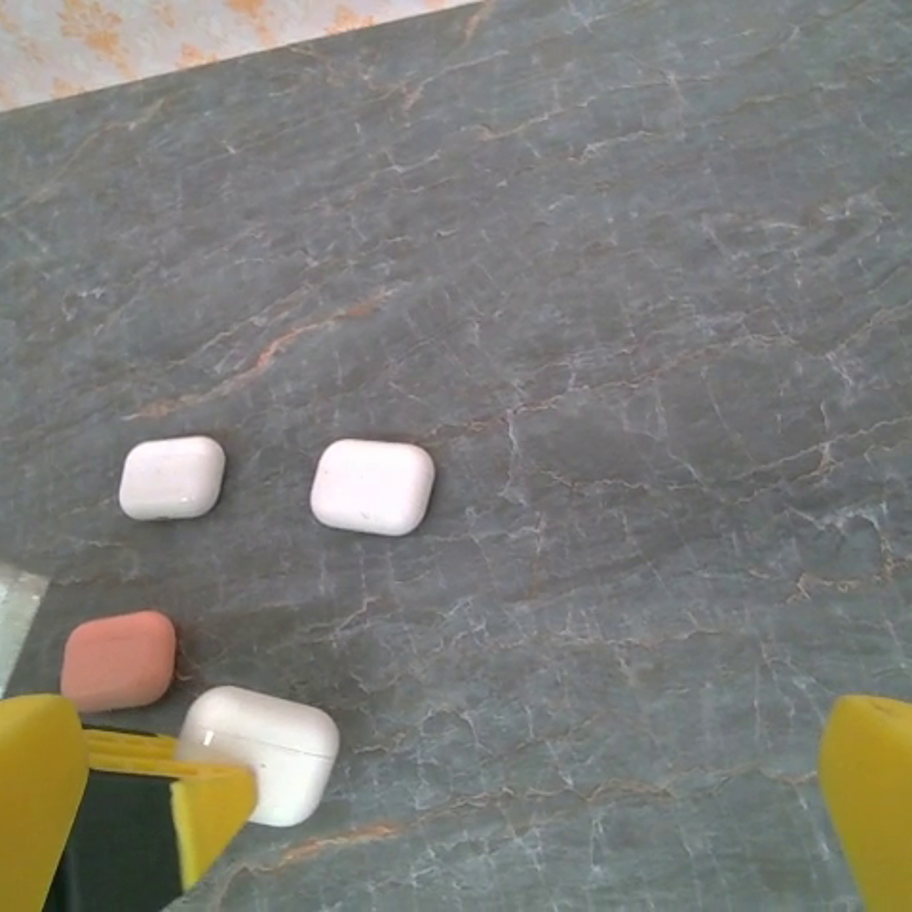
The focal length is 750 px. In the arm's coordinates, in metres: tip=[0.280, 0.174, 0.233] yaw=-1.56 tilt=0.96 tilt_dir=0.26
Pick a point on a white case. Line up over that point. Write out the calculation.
White case: pixel (261, 751)
Spot straight below the gripper: (649, 788)
Gap right in the image ≈ -0.130 m
Gap up in the image ≈ 0.012 m
Image right, in the arm's axes = (cos(yaw), sin(yaw)) = (cos(-1.56), sin(-1.56)) = (0.011, -1.000)
Image up, in the arm's axes = (-sin(yaw), cos(yaw)) = (1.000, 0.011)
Move = gap right × image right + gap up × image up = -0.130 × (0.011, -1.000) + 0.012 × (1.000, 0.011) = (0.011, 0.130) m
Target = tip + move = (0.280, 0.174) + (0.011, 0.130) = (0.291, 0.304) m
Length of the move = √(0.011² + 0.130²) = 0.130 m
Lined up before the move (within 0.02 m)? 0.130 ≥ 0.02, so no
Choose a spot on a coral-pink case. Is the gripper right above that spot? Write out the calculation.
Coral-pink case: pixel (120, 658)
Spot straight below the gripper: (649, 788)
Gap right in the image ≈ -0.237 m
Gap up in the image ≈ 0.060 m
Image right, in the arm's axes = (cos(yaw), sin(yaw)) = (cos(-1.56), sin(-1.56)) = (0.011, -1.000)
Image up, in the arm's axes = (-sin(yaw), cos(yaw)) = (1.000, 0.011)
Move = gap right × image right + gap up × image up = -0.237 × (0.011, -1.000) + 0.060 × (1.000, 0.011) = (0.057, 0.238) m
Target = tip + move = (0.280, 0.174) + (0.057, 0.238) = (0.337, 0.412) m
Length of the move = √(0.057² + 0.238²) = 0.245 m
Lined up (within 0.02 m)? 0.245 ≥ 0.02, so no
